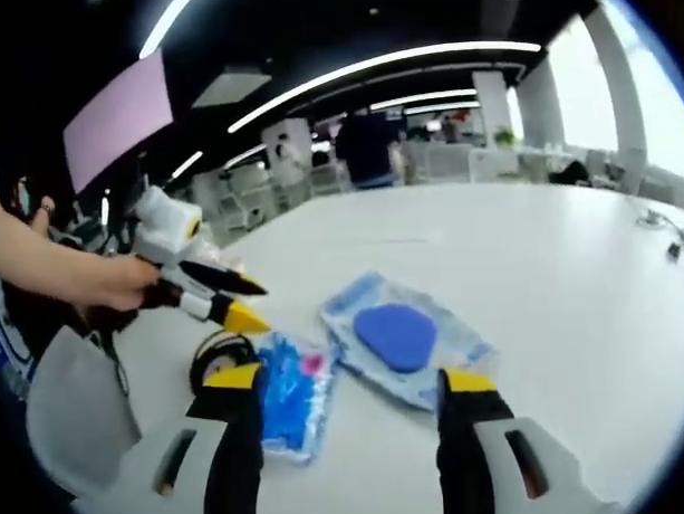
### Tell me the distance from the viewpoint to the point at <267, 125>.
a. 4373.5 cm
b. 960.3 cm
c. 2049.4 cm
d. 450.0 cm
d.

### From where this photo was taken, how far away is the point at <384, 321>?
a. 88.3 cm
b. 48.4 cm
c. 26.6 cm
c.

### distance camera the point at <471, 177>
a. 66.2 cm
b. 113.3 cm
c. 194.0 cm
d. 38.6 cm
c.

